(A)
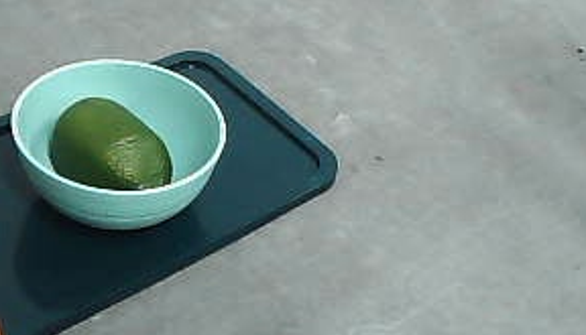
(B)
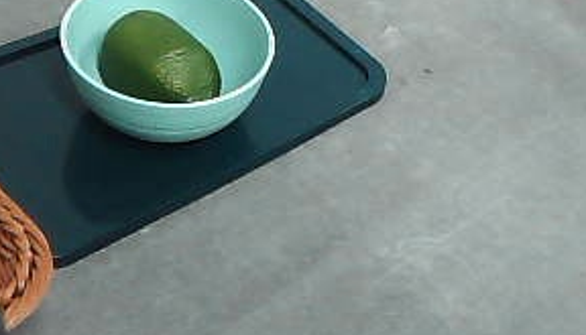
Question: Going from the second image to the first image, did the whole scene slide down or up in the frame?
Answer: down

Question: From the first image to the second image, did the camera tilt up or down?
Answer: down

